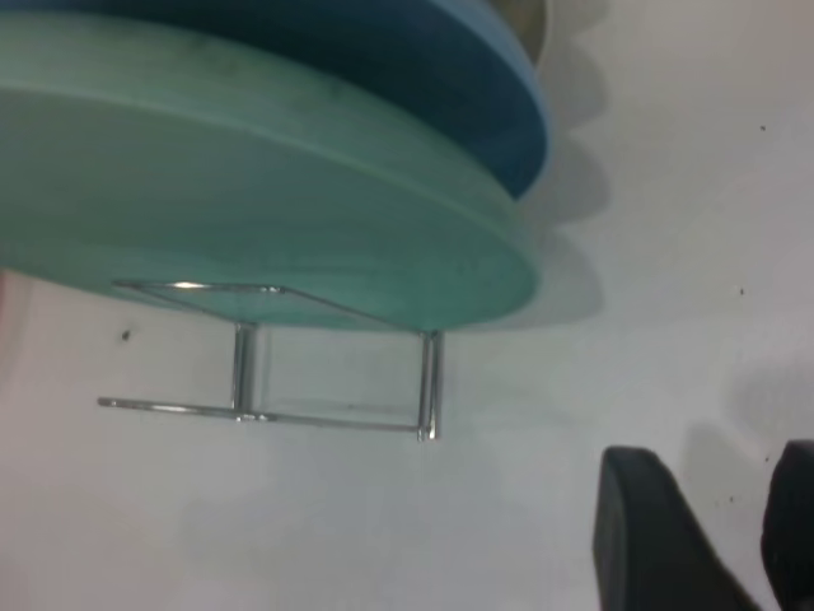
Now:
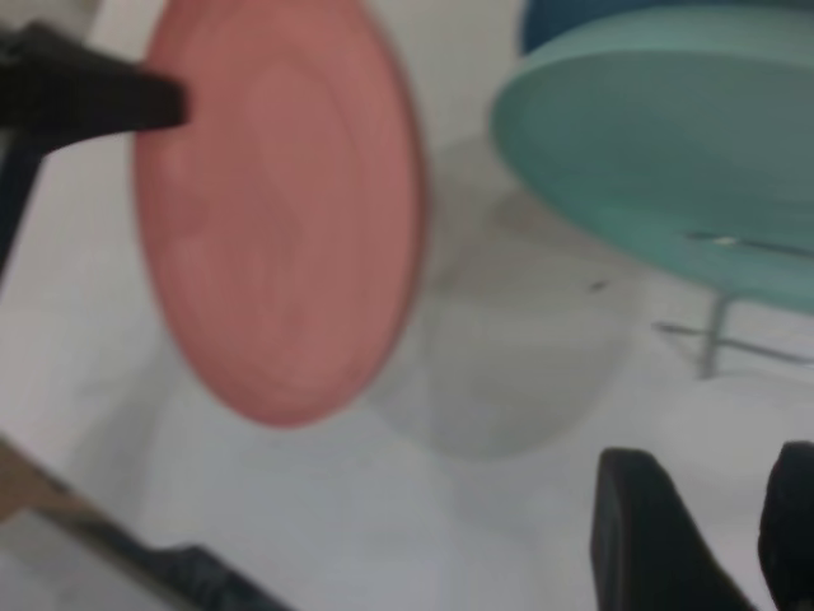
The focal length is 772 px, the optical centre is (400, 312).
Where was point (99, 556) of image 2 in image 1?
out of view
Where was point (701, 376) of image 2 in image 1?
[238, 414]
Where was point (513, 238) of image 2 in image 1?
[24, 296]
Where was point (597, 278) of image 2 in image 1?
[120, 326]
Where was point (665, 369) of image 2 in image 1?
[204, 415]
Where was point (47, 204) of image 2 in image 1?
out of view
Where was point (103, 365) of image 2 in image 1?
out of view
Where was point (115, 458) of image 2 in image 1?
out of view
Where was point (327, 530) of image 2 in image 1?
out of view
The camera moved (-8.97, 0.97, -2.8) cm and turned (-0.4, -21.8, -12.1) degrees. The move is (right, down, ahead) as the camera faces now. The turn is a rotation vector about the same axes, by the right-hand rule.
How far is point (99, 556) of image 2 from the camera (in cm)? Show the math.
Match in image 1: out of view, so can't triangulate
Estimated depth ≈ 156.3 cm
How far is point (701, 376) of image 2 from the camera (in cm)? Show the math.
Match in image 1: (238, 414)
Lens distortion: small
Without the rotation = (238, 414) rotated by (0.4, 21.8, 12.1) degrees = (516, 403)
Disparity in x = 516 − 701 = -185 px
Pixels from centre = 516 − 400 = 116 px
Depth = (focal length × move right − pixels from centre × move ahead) / disparity = (772 × (-8.97) − 116 × (-2.8)) / (-185) = (-6924.84 − (-324.8)) / (-185) = -6600.04 / (-185) = 35.7 cm
